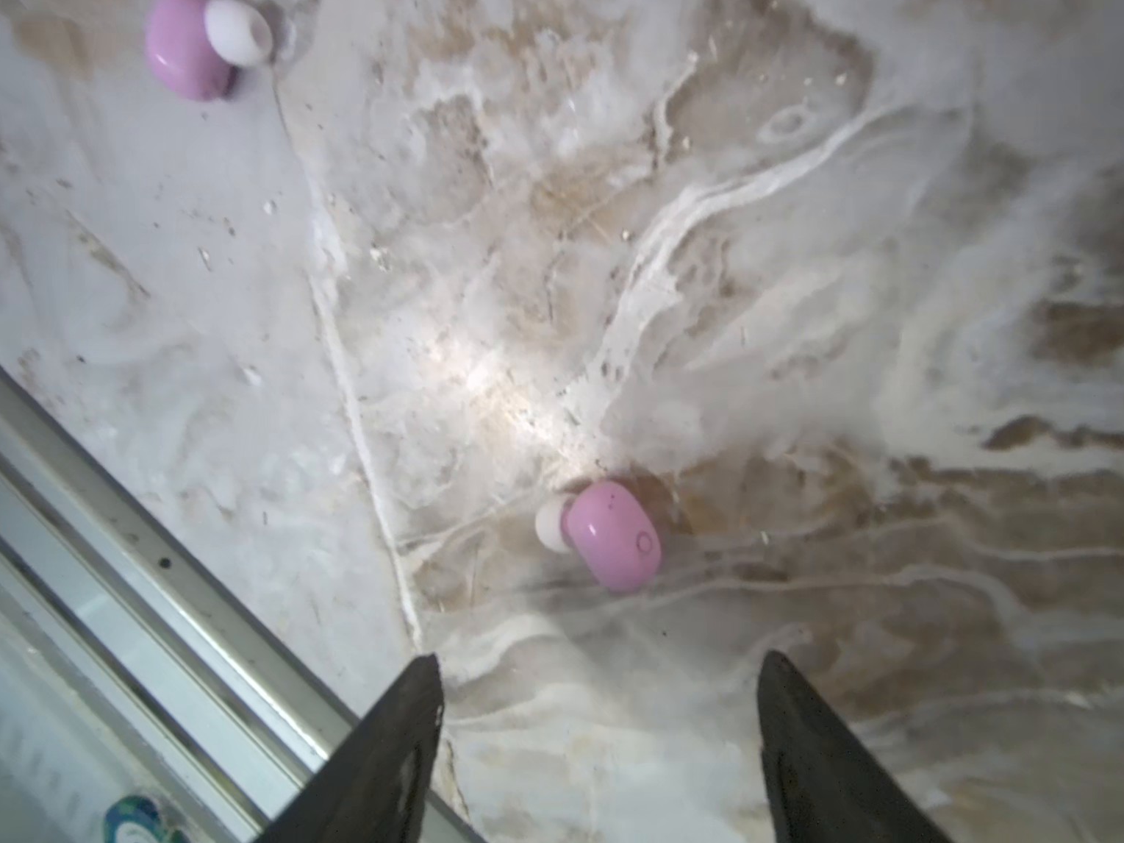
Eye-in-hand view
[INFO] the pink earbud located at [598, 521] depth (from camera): 0.10 metres
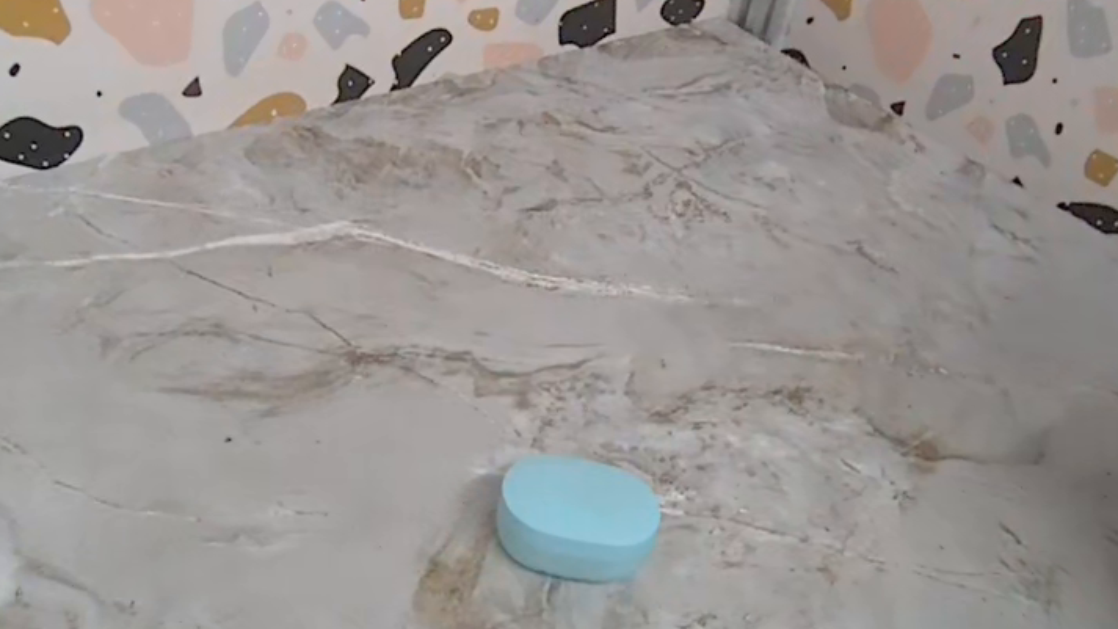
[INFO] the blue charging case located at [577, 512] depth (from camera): 0.38 metres
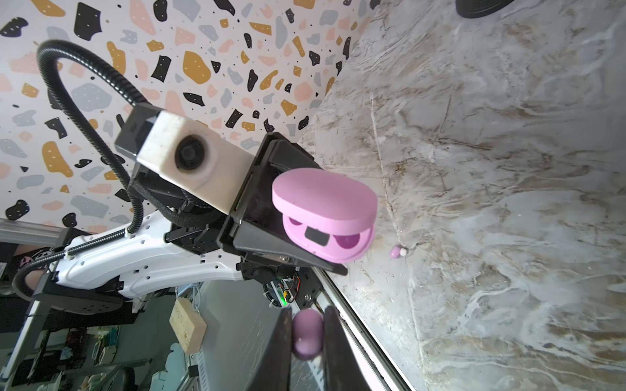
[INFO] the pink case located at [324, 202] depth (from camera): 0.11 metres
